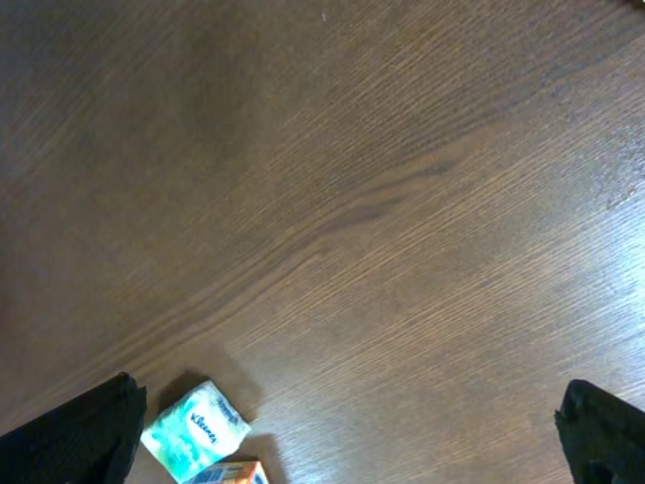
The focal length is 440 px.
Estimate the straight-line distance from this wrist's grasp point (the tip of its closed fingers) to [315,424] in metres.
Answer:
0.260

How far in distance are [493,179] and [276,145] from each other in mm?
138

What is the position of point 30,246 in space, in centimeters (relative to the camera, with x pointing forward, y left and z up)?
(36.2, 23.3, -0.4)

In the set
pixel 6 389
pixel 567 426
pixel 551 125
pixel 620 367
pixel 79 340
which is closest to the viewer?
pixel 567 426

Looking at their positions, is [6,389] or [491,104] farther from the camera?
[6,389]

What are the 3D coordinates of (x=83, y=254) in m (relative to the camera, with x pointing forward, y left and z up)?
(0.349, 0.185, -0.010)

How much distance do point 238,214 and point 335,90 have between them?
10.6 centimetres

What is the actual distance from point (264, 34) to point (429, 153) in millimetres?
125

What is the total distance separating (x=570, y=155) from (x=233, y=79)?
21.0cm

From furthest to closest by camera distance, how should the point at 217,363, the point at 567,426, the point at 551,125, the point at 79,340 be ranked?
the point at 79,340 > the point at 217,363 > the point at 551,125 > the point at 567,426

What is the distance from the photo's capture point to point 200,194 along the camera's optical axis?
30.8 cm

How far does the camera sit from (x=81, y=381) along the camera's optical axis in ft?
1.264

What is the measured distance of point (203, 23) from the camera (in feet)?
0.911

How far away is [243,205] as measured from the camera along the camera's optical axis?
30.2 centimetres

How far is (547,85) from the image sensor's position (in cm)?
23.4

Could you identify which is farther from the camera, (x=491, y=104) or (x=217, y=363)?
(x=217, y=363)

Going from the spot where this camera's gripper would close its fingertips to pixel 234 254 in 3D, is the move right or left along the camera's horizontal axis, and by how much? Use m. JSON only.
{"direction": "left", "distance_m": 0.067}

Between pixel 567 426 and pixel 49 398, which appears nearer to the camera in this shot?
pixel 567 426

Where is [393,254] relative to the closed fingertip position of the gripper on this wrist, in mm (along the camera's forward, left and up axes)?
(188, -40, 26)

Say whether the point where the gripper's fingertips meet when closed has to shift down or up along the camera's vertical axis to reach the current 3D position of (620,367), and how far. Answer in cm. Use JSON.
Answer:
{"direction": "down", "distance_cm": 4.5}

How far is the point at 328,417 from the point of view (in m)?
0.327

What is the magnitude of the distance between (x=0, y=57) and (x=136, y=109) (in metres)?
0.113

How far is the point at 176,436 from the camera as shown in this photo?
0.336 meters

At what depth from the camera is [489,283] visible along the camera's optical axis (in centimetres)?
27.0

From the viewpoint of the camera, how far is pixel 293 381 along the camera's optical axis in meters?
0.327

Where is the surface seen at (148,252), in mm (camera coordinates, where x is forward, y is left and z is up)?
(332, 129, -7)

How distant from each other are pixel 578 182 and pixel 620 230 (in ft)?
0.124
